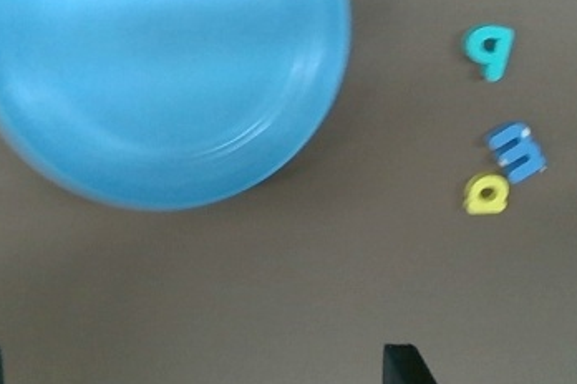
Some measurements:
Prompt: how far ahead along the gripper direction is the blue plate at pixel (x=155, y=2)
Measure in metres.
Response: 0.192 m along the approach axis.

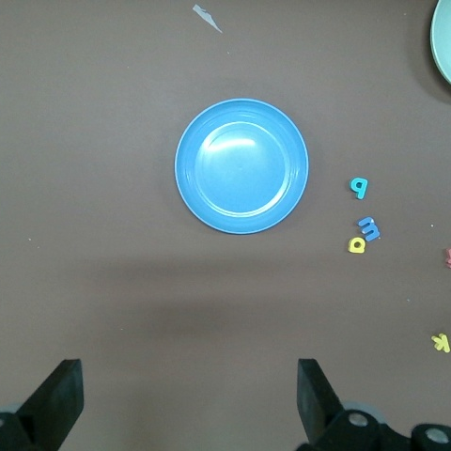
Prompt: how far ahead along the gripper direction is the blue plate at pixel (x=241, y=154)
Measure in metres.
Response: 0.399 m along the approach axis.

